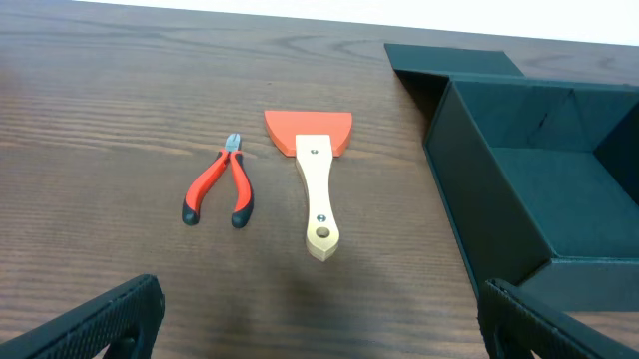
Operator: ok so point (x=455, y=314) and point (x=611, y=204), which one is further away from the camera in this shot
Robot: Point (x=611, y=204) is further.
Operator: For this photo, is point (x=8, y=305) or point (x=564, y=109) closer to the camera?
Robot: That's point (x=8, y=305).
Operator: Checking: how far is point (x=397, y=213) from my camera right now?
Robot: I'd estimate 282 millimeters.
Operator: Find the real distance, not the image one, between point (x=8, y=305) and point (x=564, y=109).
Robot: Best guess: 468 millimeters.
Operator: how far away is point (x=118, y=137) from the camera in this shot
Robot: Somewhere near 316 millimeters.
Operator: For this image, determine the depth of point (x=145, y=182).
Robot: Point (x=145, y=182) sits about 280 millimeters away.
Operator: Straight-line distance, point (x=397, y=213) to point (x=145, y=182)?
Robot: Approximately 221 millimeters.
